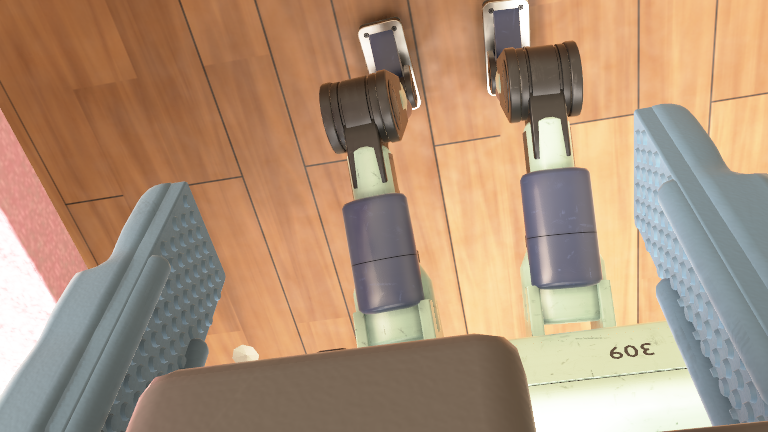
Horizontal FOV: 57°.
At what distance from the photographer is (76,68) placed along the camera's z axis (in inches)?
48.04

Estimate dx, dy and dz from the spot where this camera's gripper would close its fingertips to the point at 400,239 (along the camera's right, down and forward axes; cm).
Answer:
(1.1, 2.8, 59.0)

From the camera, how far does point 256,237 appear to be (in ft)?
4.635

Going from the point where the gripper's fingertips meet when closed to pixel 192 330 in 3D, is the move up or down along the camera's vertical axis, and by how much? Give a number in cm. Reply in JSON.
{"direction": "down", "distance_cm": 2.7}

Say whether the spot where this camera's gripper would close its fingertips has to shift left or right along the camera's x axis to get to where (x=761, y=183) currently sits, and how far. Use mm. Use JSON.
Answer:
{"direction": "right", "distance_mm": 54}

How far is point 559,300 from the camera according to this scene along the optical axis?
725mm

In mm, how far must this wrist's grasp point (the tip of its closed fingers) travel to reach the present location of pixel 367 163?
619

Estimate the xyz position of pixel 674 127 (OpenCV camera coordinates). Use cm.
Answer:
(5.4, -1.7, 13.4)

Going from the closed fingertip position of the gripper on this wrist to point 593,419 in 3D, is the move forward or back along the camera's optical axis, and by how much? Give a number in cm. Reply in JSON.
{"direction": "forward", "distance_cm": 38.1}

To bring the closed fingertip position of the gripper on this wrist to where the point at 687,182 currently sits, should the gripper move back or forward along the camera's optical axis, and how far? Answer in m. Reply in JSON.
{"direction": "back", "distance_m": 0.038}

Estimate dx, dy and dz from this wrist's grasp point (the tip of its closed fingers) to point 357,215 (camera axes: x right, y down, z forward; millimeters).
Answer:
(-34, 3, 599)

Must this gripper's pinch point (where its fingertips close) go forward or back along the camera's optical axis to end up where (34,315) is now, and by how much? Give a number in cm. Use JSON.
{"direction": "forward", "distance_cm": 33.9}

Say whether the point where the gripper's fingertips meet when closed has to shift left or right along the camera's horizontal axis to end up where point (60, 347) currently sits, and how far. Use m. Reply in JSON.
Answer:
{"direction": "left", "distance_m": 0.058}

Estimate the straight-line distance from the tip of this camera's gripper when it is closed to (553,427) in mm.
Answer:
437

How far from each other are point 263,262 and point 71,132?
17.06 inches

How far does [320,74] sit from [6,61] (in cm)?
53.6

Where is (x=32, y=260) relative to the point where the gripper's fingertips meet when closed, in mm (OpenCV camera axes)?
(-238, 33, 313)

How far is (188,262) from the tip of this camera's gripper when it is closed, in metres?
0.050

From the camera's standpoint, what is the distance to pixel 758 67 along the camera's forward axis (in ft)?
3.888

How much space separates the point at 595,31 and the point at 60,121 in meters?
0.940
